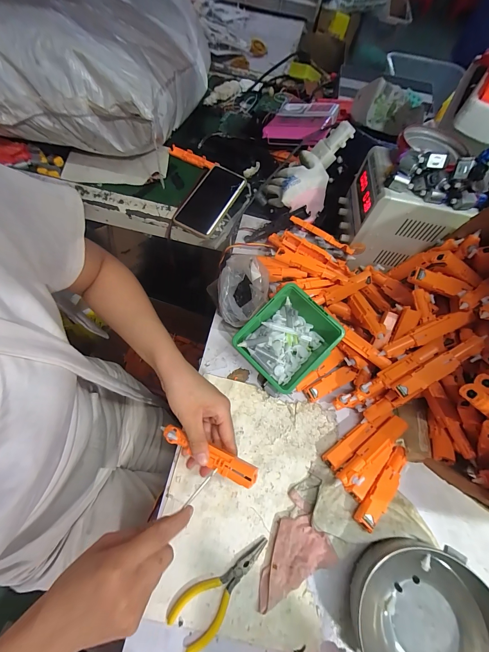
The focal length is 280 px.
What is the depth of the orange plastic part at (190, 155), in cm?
61.9
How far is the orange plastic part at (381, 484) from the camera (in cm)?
36.3
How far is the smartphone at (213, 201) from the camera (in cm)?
55.2
